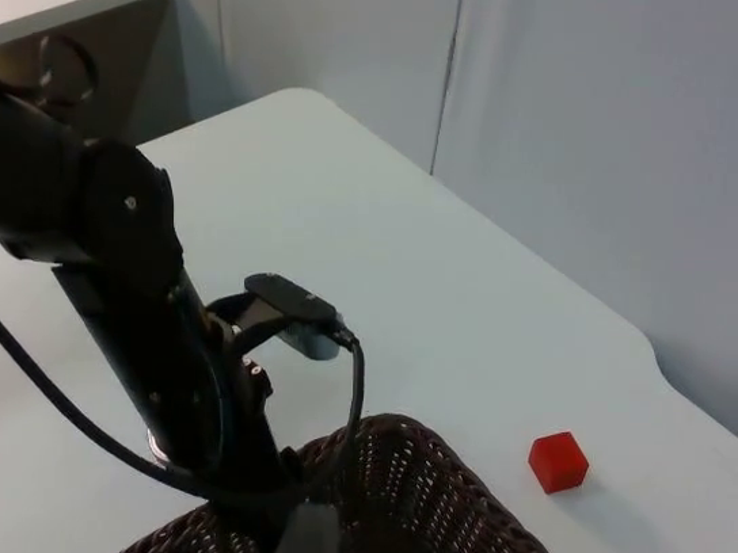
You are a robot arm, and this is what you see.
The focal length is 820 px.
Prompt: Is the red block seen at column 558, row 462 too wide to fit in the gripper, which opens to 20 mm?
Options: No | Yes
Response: Yes

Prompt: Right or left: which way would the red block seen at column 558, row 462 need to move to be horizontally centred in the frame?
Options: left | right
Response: left

